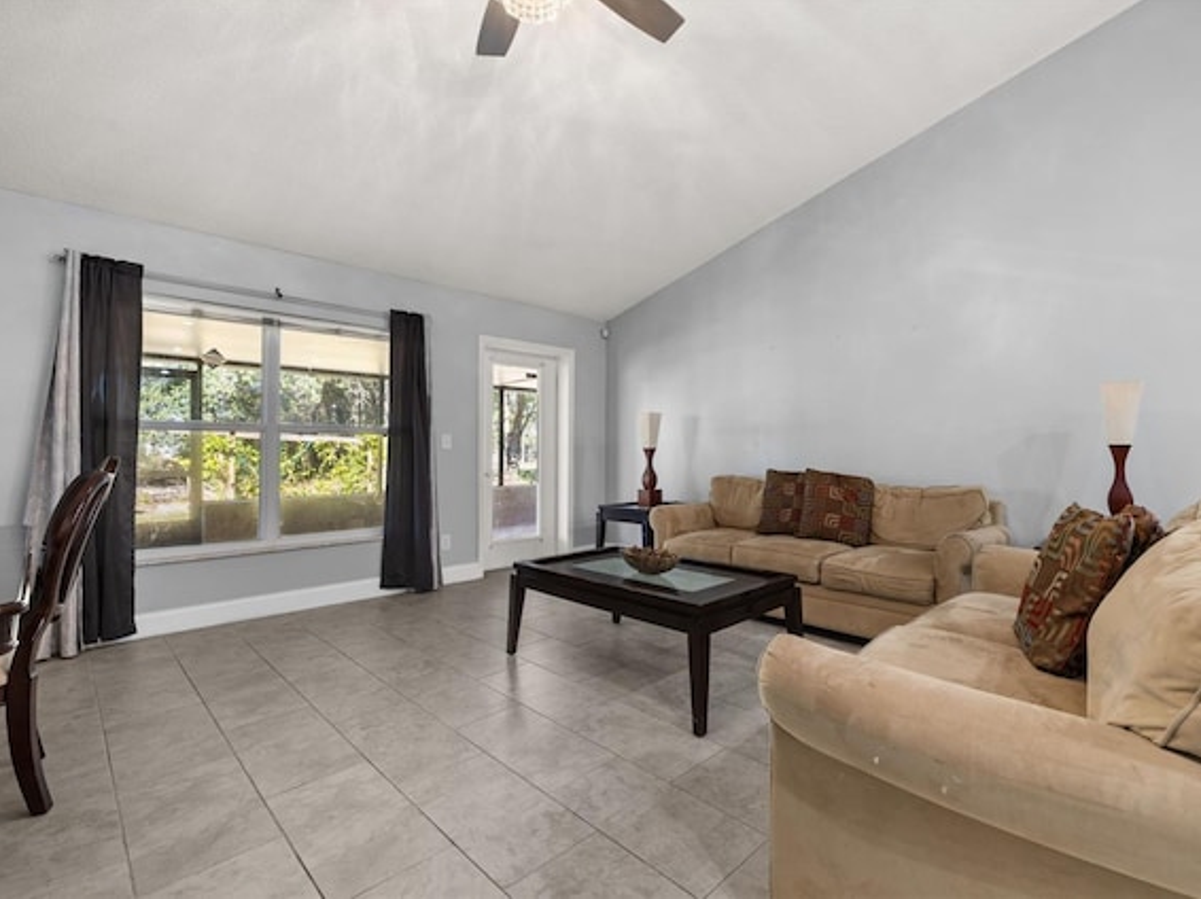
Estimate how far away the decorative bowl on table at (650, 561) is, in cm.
283.8
